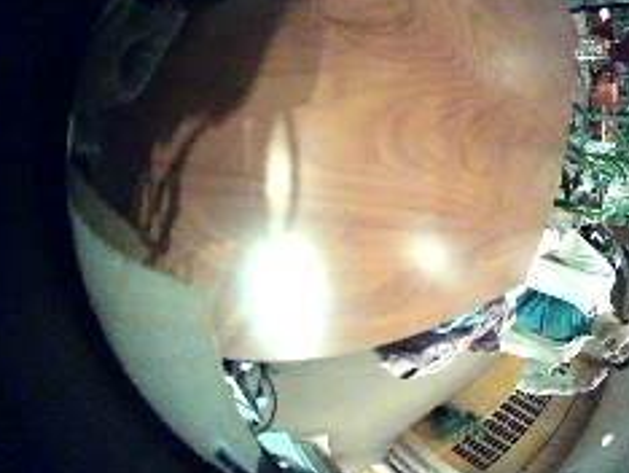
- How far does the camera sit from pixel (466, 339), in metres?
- 0.415 metres
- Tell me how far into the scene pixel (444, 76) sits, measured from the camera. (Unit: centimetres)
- 8.0 centimetres
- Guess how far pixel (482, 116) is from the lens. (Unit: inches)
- 3.7 inches
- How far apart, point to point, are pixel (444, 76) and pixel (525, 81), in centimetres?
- 12.7 centimetres
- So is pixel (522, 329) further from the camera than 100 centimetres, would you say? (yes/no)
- no
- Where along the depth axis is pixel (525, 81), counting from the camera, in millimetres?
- 78 millimetres
